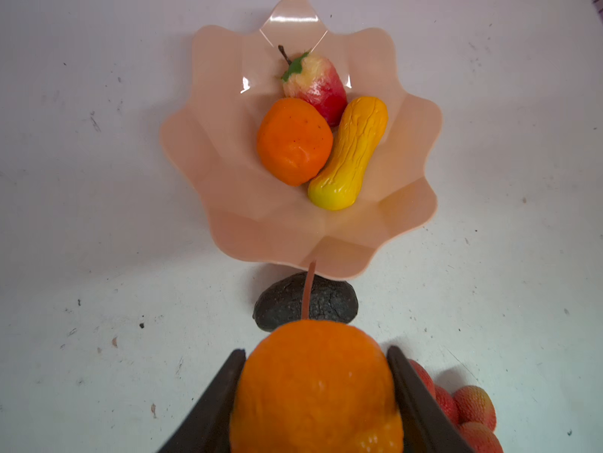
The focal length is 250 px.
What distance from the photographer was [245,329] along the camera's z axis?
246 mm

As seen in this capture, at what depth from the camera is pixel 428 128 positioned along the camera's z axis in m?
0.257

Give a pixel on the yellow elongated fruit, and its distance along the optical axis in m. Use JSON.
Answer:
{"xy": [348, 157], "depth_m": 0.238}

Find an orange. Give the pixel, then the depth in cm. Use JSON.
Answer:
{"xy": [317, 392], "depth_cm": 7.1}

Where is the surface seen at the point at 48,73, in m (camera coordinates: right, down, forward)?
(-0.258, -0.146, 0.264)

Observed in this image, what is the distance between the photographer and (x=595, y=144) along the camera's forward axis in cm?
37.2

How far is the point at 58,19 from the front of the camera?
277 mm

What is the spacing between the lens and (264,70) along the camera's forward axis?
0.264 metres

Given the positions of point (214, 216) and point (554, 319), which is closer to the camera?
point (214, 216)

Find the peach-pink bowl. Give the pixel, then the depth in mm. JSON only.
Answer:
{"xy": [219, 176], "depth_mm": 235}

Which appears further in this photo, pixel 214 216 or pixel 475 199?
pixel 475 199

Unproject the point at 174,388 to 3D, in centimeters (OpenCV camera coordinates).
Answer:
(-11.1, 13.3, 22.7)

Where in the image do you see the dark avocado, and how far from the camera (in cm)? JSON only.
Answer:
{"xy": [328, 302], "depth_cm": 21.8}

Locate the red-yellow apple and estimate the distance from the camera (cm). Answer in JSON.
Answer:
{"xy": [317, 86], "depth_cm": 24.4}

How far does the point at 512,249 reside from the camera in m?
0.311

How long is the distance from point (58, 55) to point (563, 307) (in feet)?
2.086

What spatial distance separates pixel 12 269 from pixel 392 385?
314 mm

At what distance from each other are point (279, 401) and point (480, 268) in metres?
0.318

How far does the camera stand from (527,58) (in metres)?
0.386

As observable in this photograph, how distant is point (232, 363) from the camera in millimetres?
85

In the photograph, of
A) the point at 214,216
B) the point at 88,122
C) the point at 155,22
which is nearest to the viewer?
the point at 214,216

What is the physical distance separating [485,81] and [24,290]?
0.584 m
